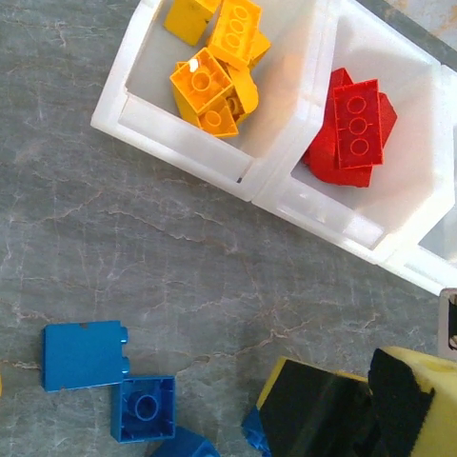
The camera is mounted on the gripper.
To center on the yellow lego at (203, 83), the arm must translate right.
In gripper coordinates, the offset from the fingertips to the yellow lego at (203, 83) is 1.3 cm to the right, 5.0 cm up and 21.2 cm forward.
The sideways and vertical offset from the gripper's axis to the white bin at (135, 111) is 3.0 cm to the left and 3.7 cm up.
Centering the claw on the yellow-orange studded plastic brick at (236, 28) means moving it 4.0 cm to the right and 8.7 cm up.
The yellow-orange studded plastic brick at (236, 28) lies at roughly 28.7 cm from the camera.
